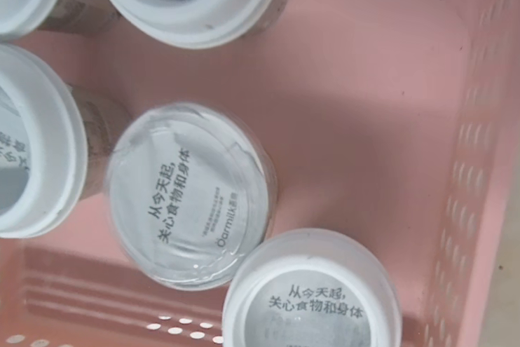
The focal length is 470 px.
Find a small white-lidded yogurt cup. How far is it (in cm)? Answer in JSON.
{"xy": [312, 317], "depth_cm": 17.6}
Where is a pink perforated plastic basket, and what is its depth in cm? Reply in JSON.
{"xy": [377, 92], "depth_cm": 22.7}
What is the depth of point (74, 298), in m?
0.273
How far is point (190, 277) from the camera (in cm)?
19.6
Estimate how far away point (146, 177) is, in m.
0.191
